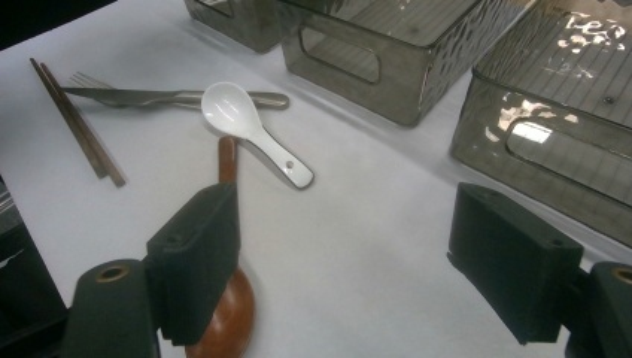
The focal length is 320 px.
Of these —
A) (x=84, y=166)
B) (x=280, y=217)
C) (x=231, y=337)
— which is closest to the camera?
(x=231, y=337)

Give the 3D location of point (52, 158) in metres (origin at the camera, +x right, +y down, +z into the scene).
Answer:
(-0.242, -0.020, 0.297)

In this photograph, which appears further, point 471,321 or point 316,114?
point 316,114

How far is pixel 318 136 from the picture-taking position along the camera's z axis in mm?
278

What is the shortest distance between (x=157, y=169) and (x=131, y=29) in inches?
10.18

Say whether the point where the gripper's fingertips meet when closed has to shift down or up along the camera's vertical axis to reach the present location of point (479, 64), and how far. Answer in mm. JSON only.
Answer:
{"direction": "up", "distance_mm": 78}

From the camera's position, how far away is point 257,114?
0.280 meters

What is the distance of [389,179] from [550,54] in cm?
21.6

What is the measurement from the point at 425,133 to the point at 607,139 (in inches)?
4.73

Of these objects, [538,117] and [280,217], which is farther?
[280,217]

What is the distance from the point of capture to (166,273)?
0.212 ft

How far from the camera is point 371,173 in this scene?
24.9cm

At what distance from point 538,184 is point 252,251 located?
19.4 centimetres

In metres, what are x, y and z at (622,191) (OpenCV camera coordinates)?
(0.205, 0.008, 0.215)

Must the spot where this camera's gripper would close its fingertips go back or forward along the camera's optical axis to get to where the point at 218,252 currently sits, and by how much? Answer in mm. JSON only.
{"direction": "back", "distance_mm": 30}

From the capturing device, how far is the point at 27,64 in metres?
0.394

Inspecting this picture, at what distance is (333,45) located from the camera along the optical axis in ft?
1.135

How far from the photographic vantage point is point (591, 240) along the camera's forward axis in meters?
0.201

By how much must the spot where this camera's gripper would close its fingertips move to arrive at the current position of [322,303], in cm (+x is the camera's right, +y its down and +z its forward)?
(-0.4, 6.7, 8.6)

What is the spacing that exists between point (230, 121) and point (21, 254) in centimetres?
30.0

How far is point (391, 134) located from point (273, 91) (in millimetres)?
125

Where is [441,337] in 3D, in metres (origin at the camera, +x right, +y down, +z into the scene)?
(0.071, 0.088, 0.180)

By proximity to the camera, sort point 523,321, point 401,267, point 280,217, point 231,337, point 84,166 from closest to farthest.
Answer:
point 523,321 → point 231,337 → point 401,267 → point 280,217 → point 84,166

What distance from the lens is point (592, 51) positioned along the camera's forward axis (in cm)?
30.3

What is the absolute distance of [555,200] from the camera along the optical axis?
20.8 centimetres

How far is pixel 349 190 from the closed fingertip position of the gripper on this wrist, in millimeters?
132

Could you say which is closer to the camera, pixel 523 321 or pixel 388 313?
pixel 523 321
